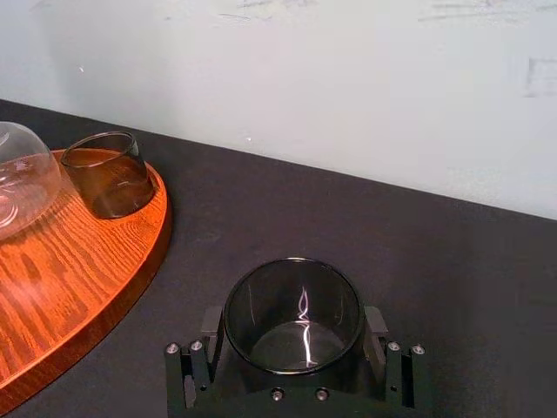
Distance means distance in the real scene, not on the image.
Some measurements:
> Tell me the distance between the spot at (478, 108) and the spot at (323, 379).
The distance is about 242 millimetres.
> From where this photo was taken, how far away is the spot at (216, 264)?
Roughly 277 millimetres from the viewpoint.
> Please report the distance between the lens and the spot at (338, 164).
Maybe 371 millimetres.
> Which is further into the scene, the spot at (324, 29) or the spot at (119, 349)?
It's the spot at (324, 29).
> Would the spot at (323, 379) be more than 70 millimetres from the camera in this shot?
Yes.
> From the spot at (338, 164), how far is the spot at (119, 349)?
Just about 266 millimetres.
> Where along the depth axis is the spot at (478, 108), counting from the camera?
Approximately 273 millimetres.
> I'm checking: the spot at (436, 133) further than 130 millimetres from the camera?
Yes.
